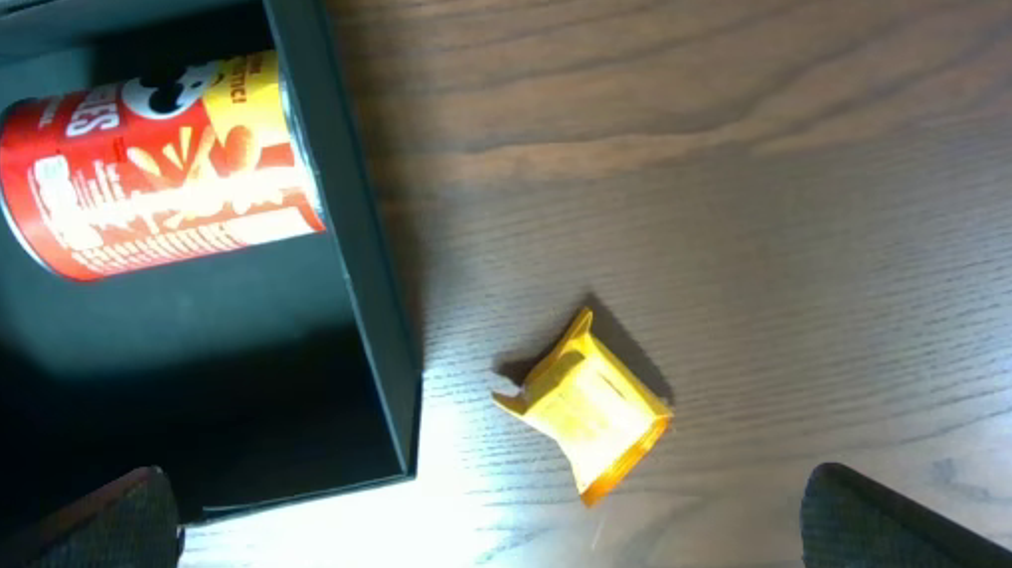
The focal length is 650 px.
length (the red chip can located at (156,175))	0.10 m
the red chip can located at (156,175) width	0.06 m
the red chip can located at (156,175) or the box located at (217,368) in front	the red chip can
